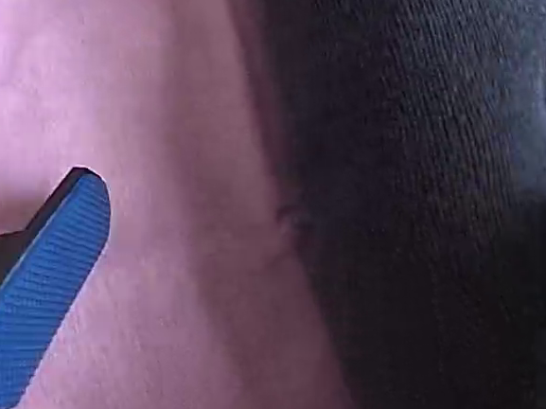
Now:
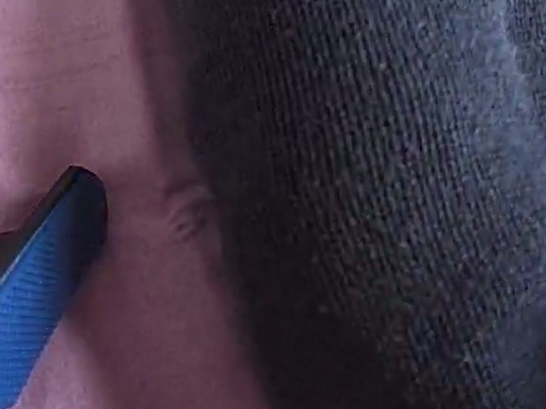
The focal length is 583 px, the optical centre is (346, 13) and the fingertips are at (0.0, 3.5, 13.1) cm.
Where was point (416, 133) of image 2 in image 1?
[485, 169]
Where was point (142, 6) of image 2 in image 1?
[256, 68]
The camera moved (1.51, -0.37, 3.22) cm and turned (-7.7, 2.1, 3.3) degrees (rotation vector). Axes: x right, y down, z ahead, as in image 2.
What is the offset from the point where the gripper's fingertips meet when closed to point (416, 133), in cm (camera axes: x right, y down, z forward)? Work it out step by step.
In image 1: (485, 169)
Lens distortion: too large to triangulate
Depth ≈ 8.6 cm
Right of the camera = (x - centre x) × depth / focal length = (416 - 346) × 8.6 / 583 = 1.0 cm
Down from the camera = (y - centre y) × depth / focal length = (133 - 13) × 8.6 / 583 = 1.8 cm
Offset = (right, down, depth) - fingertips = (1.0, 1.8, 8.6) - (0.0, 3.5, 13.1) = (1.0, -1.7, -4.5) cm
Between the fingers? no
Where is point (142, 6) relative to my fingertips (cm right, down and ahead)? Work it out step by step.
In image 1: (256, 68)
Lens distortion: too large to triangulate
Depth ≈ 12.8 cm
Right of the camera ≈ -4.7 cm
Down from the camera ≈ -0.2 cm
Offset = (right, down, depth) - fingertips = (-4.7, -0.2, 12.8) - (0.0, 3.5, 13.1) = (-4.7, -3.7, -0.3) cm
Between the fingers? no
